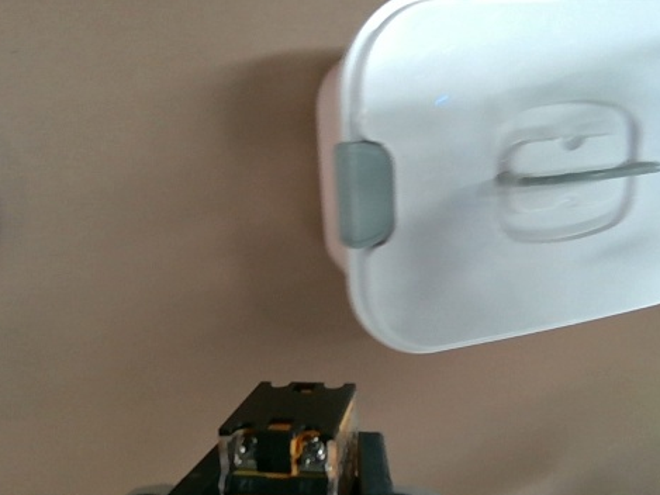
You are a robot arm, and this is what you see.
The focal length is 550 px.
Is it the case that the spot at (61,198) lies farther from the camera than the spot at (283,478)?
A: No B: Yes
B
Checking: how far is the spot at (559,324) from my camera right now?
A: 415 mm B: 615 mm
A
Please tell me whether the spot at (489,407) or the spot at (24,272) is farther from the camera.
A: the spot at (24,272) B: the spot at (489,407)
B
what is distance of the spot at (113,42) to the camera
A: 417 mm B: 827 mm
A
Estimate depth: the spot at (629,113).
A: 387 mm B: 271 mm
A
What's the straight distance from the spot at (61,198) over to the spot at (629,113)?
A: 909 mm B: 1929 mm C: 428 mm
C
